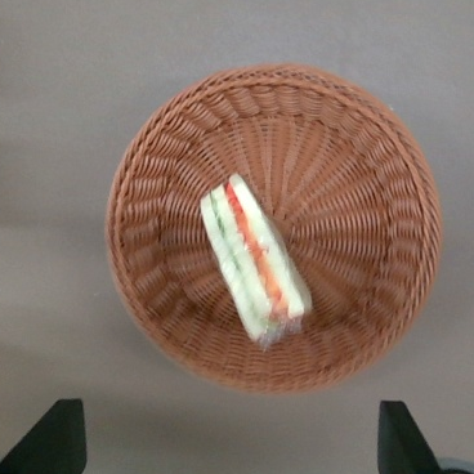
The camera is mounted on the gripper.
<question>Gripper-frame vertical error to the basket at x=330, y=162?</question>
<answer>up: 8.0 centimetres</answer>
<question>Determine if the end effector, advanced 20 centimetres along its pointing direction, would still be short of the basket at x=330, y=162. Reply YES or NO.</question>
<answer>YES</answer>
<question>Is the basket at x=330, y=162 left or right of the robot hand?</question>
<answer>right</answer>
